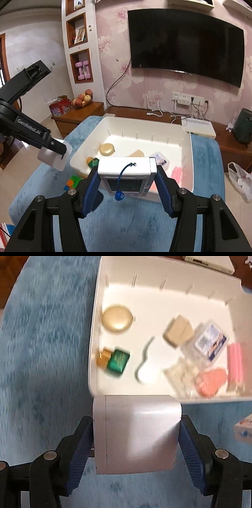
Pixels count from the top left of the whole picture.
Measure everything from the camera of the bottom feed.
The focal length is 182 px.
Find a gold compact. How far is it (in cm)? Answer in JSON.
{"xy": [117, 319], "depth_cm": 30.6}
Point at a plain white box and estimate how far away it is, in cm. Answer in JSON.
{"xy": [136, 435], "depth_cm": 10.6}
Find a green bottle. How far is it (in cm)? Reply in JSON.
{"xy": [117, 361], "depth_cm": 26.8}
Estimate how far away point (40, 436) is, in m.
0.26
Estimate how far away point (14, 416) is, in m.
0.26
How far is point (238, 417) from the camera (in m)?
0.33
